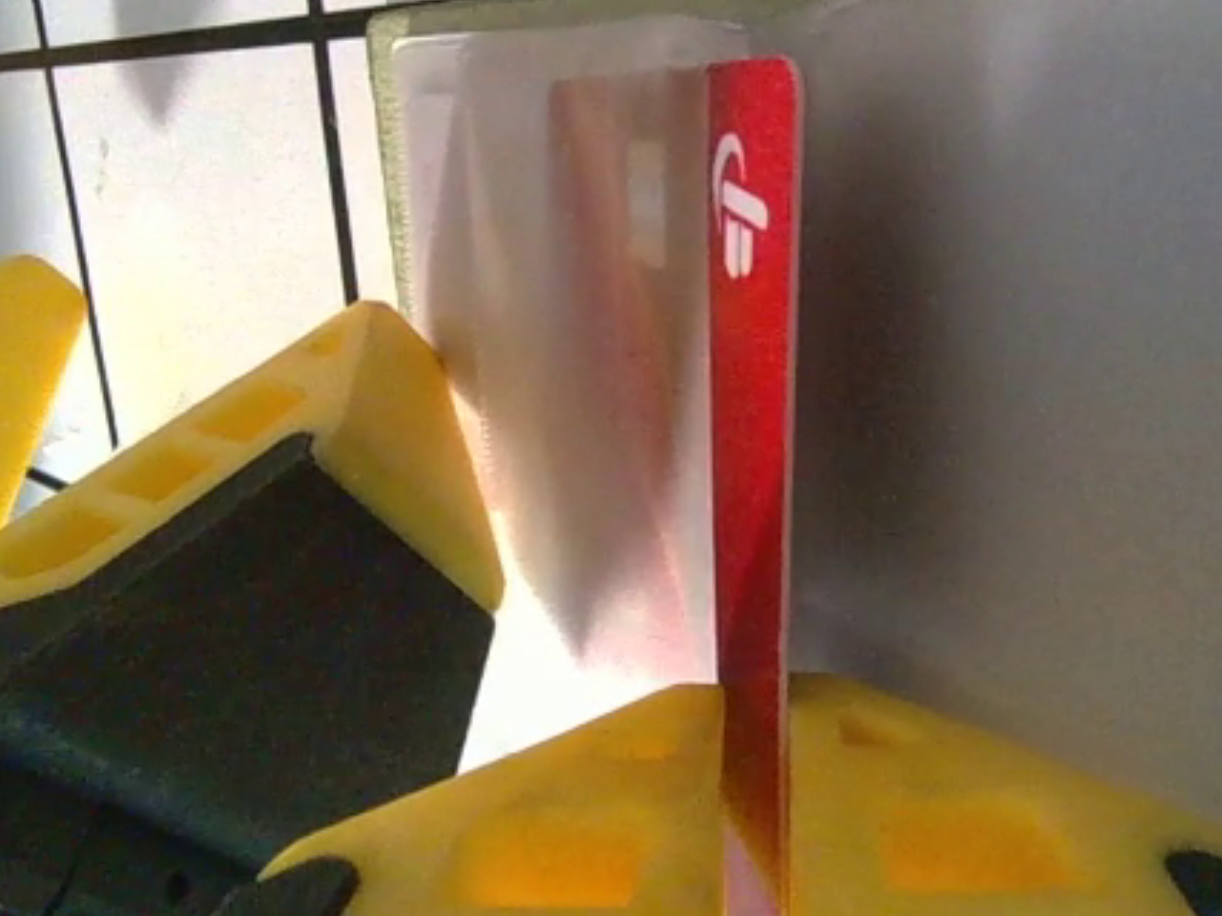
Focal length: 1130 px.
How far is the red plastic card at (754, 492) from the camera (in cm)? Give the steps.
True span ≈ 5.9 cm
Opposite edges: (754, 61), (754, 857)
Span in the image = 857 − 61 = 796 px
Distance from the camera = focal length × true span ÷ span in the image = 1130 × 5.9 ÷ 796 = 8.4 cm
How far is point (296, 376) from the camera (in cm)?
13.0
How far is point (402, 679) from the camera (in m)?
0.123
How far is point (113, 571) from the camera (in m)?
0.101
